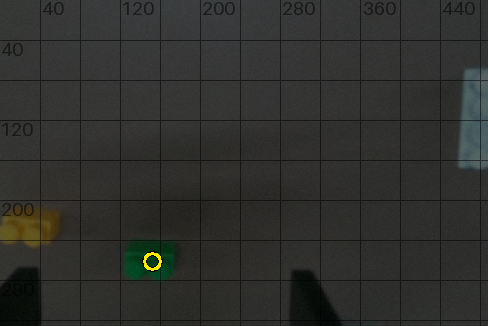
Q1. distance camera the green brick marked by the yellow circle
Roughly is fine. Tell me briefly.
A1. 54 centimetres, roughly.

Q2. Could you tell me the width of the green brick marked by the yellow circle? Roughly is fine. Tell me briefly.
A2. I'd say 6 centimetres.

